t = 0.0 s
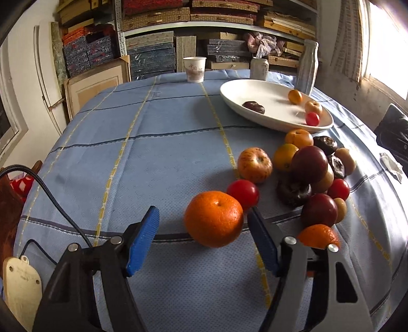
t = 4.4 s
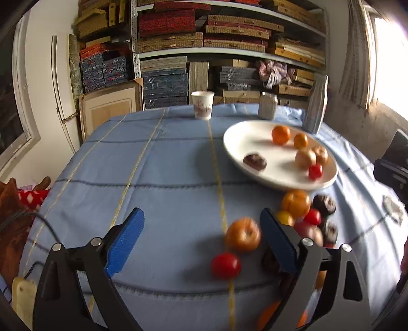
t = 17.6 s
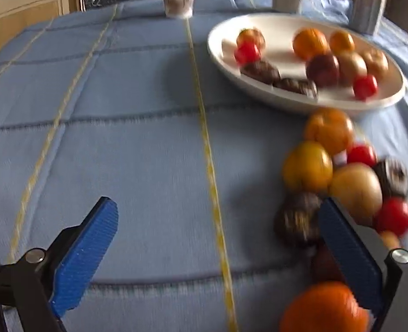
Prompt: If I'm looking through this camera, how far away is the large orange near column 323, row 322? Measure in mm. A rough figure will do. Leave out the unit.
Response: 105

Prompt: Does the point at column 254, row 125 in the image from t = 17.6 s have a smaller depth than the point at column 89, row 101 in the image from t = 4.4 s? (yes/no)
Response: Yes.

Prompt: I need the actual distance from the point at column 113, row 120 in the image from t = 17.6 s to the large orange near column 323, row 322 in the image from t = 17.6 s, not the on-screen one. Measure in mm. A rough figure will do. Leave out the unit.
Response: 246

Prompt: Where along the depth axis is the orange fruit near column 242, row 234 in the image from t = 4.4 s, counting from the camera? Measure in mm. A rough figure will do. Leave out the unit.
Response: 154

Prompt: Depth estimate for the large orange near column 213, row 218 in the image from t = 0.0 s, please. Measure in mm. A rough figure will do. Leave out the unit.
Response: 104

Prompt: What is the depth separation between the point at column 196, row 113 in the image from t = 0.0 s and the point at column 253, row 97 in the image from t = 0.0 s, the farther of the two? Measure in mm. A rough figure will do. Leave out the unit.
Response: 48

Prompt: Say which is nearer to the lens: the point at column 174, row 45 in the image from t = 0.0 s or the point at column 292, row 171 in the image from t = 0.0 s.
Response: point at column 292, row 171 in the image from t = 0.0 s

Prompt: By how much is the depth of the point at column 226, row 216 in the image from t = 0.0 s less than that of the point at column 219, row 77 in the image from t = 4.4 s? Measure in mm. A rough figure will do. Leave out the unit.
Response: 1062

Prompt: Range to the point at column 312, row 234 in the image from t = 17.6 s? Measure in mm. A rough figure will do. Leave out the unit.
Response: 157

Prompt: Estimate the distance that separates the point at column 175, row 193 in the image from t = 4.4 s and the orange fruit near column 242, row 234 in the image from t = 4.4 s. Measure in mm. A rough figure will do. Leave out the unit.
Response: 127

